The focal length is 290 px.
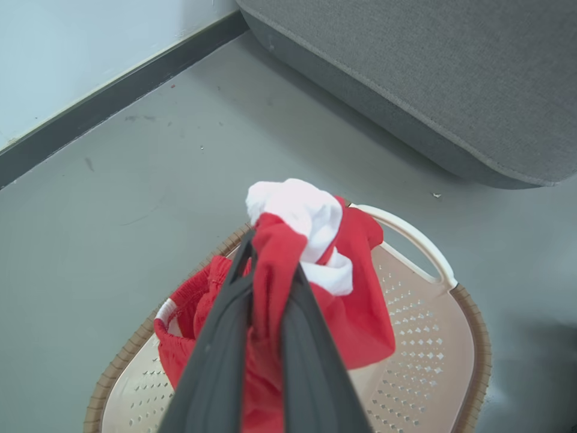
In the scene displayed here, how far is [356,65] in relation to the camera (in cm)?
39.8

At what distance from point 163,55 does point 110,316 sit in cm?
44.3

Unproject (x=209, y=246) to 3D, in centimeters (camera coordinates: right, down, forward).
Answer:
(-11.1, 4.3, 40.2)

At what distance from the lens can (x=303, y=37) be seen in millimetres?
418

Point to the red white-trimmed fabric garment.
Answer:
[360, 325]

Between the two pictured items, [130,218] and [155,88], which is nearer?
[130,218]

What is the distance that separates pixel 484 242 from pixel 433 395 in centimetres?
32.1

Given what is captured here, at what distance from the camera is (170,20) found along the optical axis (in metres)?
0.476

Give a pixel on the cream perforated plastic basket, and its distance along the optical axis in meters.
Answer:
(419, 372), 0.257 meters

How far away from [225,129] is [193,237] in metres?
0.195

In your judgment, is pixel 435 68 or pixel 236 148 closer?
pixel 435 68

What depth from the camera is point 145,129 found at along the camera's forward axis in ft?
1.525

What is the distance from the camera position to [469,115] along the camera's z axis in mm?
346

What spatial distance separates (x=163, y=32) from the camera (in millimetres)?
483

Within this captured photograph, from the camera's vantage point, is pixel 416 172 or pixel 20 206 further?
pixel 416 172

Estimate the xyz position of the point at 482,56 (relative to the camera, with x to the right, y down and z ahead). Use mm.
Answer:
(192, -159, 304)

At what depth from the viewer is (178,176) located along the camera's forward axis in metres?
0.441

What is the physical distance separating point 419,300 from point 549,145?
21.5 cm

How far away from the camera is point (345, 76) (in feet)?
1.381
